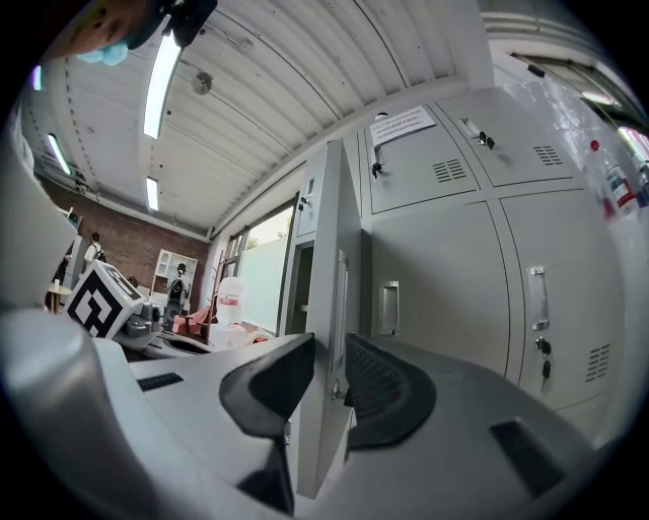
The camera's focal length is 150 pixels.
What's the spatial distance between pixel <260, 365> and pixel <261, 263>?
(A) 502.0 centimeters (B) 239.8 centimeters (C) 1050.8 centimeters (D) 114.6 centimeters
(B)
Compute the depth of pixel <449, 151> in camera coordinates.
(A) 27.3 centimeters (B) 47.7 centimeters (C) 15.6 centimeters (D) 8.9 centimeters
(A)
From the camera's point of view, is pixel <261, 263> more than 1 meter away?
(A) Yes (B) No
(A)
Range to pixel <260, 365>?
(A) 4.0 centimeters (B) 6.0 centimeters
(B)
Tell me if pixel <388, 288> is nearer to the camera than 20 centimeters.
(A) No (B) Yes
(A)
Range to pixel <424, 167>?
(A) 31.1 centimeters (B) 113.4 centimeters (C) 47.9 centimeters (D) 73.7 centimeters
(A)
